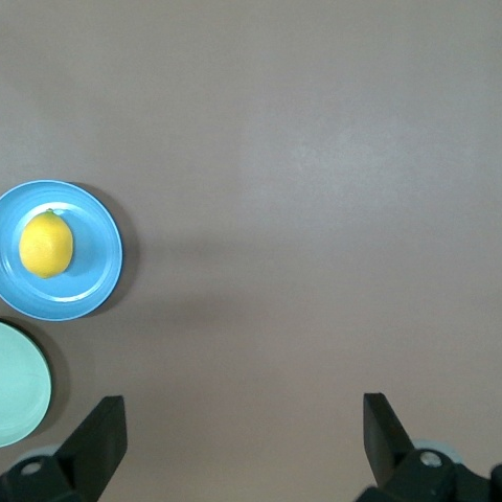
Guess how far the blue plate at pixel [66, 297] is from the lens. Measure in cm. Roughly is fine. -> approx. 58 cm
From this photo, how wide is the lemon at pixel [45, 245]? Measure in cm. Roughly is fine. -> approx. 7 cm
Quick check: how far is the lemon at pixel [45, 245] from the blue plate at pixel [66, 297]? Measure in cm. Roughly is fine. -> approx. 10 cm
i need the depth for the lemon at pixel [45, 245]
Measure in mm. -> approx. 513 mm
